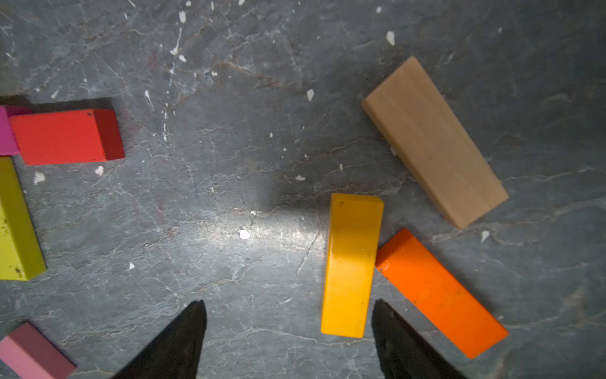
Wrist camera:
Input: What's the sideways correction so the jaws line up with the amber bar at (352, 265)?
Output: About 1.4in right, I think.
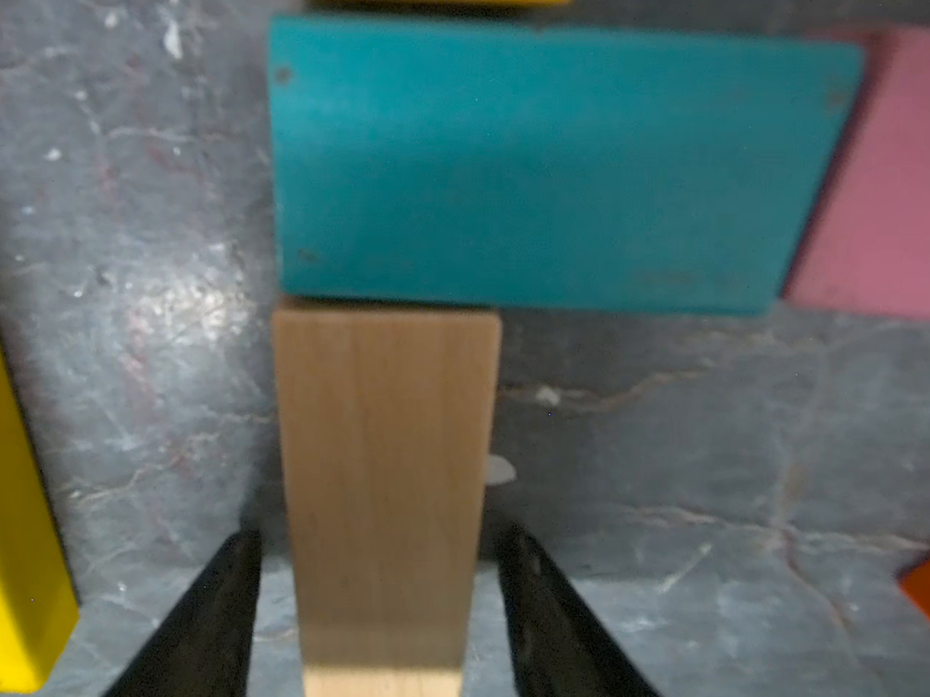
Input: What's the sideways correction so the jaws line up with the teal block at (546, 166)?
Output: About 0.6in right, I think.
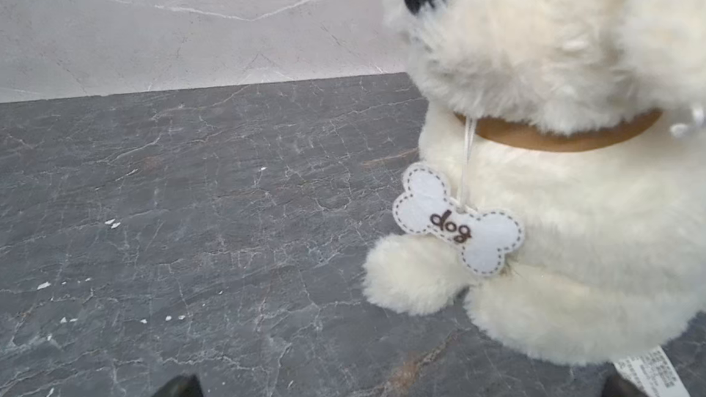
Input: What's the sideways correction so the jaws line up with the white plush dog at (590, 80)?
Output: About 2.1in right, I think.
